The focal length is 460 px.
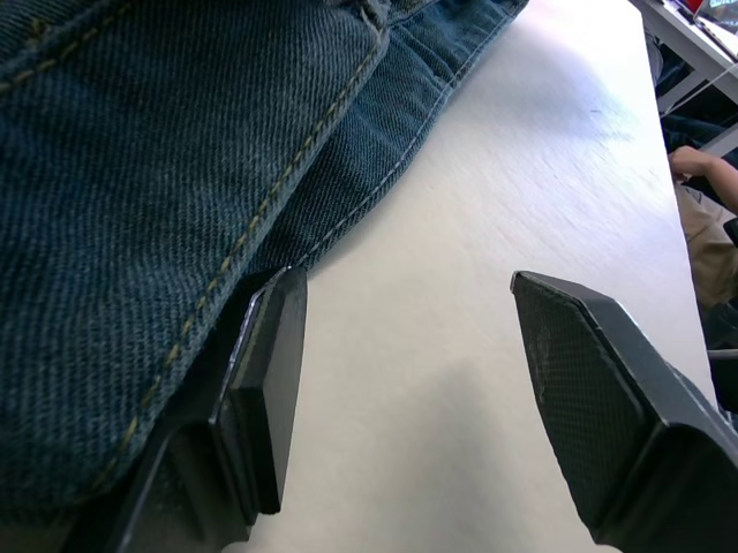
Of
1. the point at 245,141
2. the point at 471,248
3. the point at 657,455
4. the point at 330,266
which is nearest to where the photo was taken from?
the point at 657,455

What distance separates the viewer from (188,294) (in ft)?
0.209

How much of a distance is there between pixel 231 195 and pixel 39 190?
27 mm

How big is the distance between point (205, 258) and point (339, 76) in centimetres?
5.0

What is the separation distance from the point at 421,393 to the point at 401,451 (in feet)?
0.046

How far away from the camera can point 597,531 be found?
0.064 m

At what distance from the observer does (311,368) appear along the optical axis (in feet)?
0.308

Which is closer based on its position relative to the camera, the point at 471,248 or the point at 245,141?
the point at 245,141

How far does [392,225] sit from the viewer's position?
12.2 centimetres

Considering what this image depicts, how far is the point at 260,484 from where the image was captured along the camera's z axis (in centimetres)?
6.3

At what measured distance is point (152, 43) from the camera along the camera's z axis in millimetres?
79

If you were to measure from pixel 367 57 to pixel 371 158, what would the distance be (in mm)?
27

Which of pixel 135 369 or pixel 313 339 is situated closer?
pixel 135 369

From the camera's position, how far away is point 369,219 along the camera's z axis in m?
0.119

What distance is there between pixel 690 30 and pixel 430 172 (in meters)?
1.010

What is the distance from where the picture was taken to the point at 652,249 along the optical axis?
190 millimetres

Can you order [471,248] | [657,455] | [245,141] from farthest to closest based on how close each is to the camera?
[471,248] > [245,141] > [657,455]

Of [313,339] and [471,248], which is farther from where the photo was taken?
[471,248]

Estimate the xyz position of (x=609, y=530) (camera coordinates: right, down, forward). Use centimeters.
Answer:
(3.4, 3.7, 6.2)

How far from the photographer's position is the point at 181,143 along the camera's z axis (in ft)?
0.254

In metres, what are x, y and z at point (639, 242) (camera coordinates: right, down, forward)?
(0.115, -0.013, 0.188)

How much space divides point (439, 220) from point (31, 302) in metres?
0.101

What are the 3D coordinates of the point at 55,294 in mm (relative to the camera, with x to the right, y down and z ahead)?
(-43, 3, 62)
